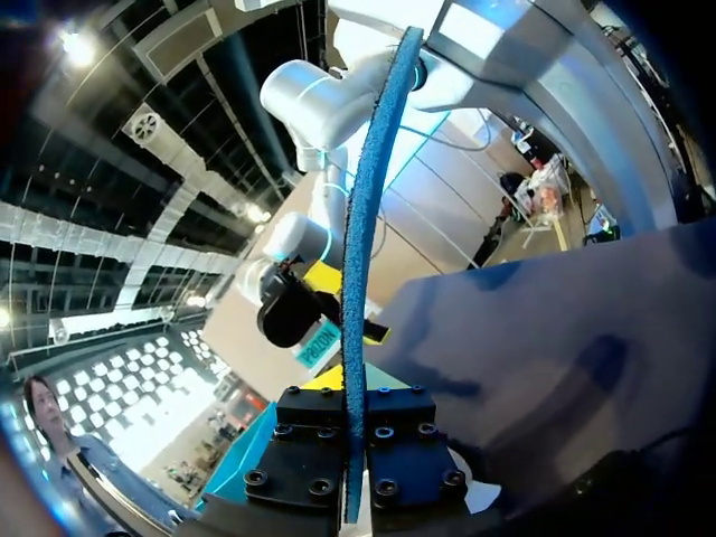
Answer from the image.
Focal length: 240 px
[request] Taking 0.2 m as the threshold, is the spot at column 279, row 333 beyond it from the camera? Return a boolean.
[reply] True
[request] If I'm looking through this camera, how far away is the spot at column 181, row 411 in metres? Round it. Number only.
[reply] 3.91
[request] Quick one: depth of the spot at column 505, row 404 in metres? Round it. Number only.
[reply] 0.19
[request] How far back from the lens is the spot at column 185, row 262 in metres? Round it. Number only.
[reply] 4.89
